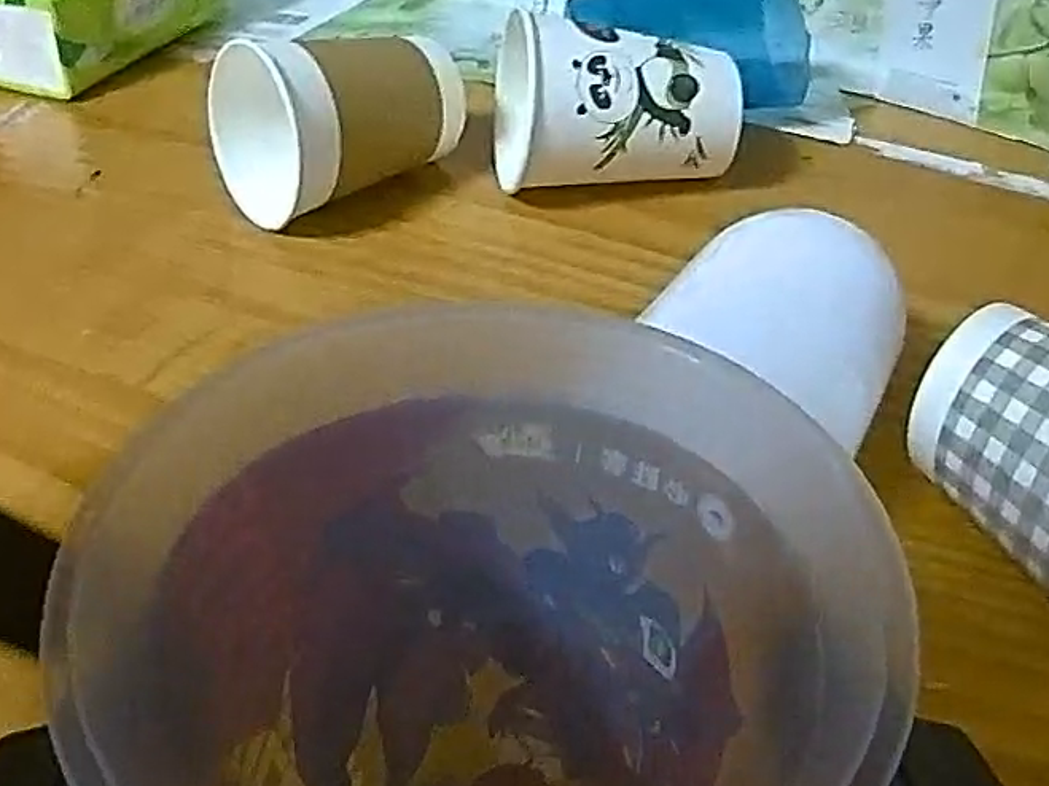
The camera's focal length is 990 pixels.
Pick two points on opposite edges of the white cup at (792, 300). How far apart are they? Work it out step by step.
Actual span ≈ 6.0 cm
Endpoints: (705, 245), (895, 367)
Apparent span = √((895 − 705)² + (367 − 245)²) = 226 px
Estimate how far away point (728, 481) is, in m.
0.117
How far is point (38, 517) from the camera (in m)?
0.253
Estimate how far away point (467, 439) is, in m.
0.129
